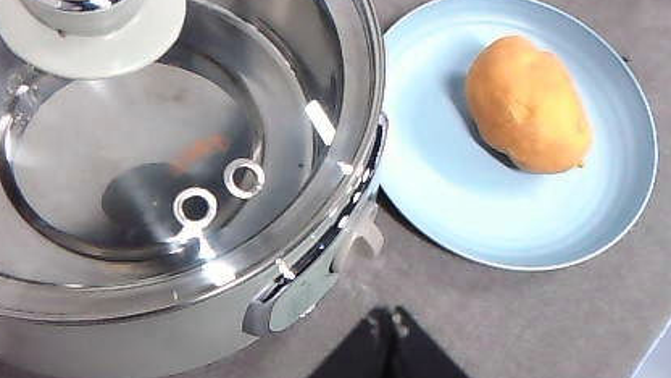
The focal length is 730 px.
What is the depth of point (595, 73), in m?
0.514
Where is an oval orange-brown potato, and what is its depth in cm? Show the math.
Pixel: (521, 92)
Edges: (498, 41), (554, 172)
Apparent size = sqrt((554 - 498)^2 + (172 - 41)^2) = 142 px
True size ≈ 8.9 cm
Depth = focal length * true size / apparent size = 730 * 8.9 / 142 = 45.8 cm
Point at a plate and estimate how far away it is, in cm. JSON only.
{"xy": [499, 215], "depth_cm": 46.6}
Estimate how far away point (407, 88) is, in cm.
49.0
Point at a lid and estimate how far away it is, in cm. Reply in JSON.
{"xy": [123, 54], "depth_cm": 28.5}
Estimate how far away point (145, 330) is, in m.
0.290
